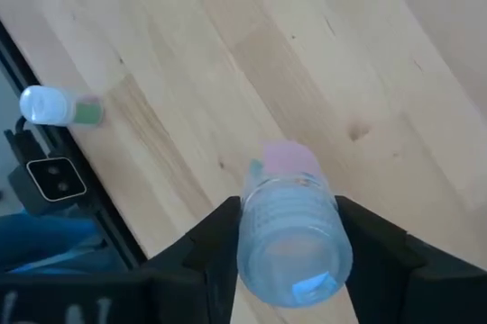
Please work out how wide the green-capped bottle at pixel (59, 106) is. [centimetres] It measures about 3cm.
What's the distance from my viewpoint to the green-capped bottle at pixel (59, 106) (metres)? Somewhere near 0.25m.
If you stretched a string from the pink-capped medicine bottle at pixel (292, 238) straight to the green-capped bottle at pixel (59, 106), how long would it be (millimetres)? It's about 260mm.
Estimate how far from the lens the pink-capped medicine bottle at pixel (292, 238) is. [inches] I'd estimate 3in.
